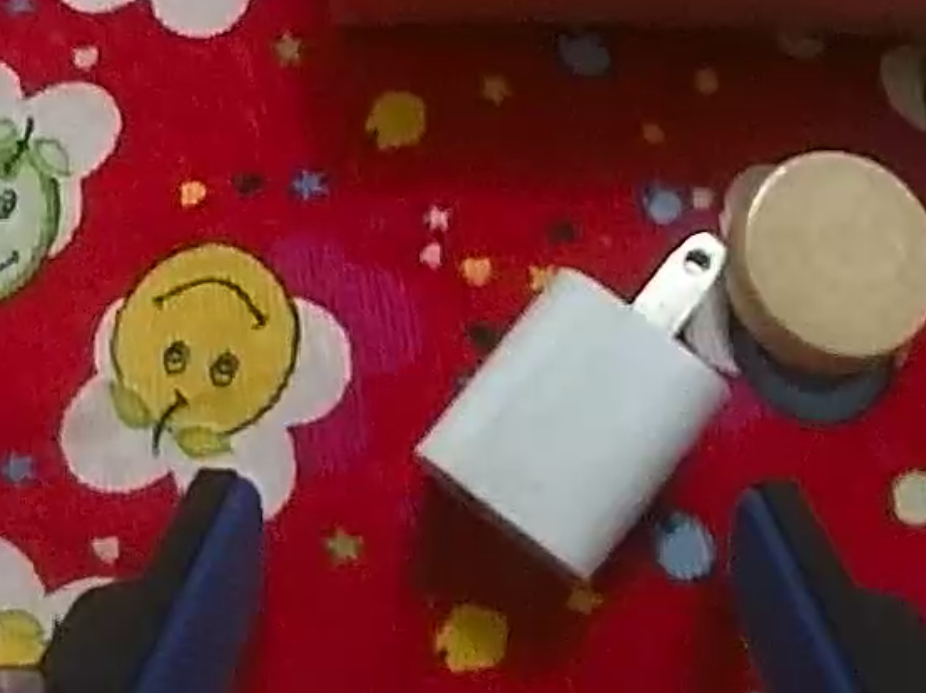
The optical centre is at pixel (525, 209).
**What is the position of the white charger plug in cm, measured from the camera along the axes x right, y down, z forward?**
0.9, 2.0, 11.3

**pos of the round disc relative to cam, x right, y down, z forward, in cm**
4.7, 0.1, 13.5

